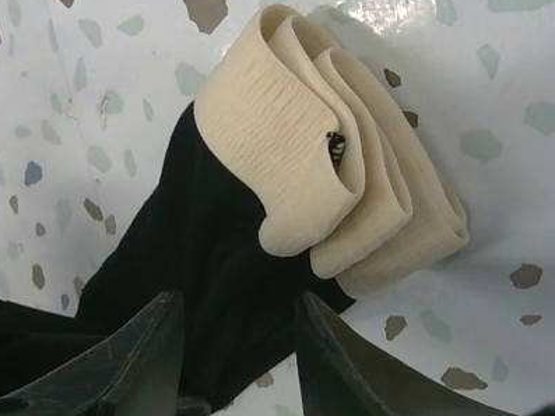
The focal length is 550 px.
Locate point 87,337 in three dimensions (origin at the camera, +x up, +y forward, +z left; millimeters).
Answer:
(-50, 206, 74)

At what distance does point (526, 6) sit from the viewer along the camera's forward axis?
135 mm

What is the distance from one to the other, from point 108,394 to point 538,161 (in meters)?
0.117

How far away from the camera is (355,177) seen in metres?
0.135

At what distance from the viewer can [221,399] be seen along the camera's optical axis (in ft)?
0.724

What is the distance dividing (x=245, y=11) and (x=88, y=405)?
0.141 meters

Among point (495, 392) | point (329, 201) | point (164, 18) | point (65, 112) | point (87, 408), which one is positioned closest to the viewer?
point (87, 408)

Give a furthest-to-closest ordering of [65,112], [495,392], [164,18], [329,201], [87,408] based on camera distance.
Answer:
[65,112], [164,18], [495,392], [329,201], [87,408]

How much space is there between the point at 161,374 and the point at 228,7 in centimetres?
12.5

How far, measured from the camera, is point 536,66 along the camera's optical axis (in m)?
0.137

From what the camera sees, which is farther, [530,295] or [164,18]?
[164,18]

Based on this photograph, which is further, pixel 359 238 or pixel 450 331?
pixel 450 331

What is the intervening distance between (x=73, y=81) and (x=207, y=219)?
4.26 inches

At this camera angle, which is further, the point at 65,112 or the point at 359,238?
the point at 65,112

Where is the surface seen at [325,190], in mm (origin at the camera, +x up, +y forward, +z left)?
(4, 136, -11)

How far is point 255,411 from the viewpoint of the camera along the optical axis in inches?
8.80

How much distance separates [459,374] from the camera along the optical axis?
0.553 feet

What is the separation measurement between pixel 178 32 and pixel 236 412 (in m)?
0.155

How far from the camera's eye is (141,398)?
8.8cm

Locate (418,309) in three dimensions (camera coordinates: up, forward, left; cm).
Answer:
(-3.1, 17.1, -4.3)

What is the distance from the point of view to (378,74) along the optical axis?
0.524ft

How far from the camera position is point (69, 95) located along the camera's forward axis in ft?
0.789

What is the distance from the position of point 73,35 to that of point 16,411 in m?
0.197
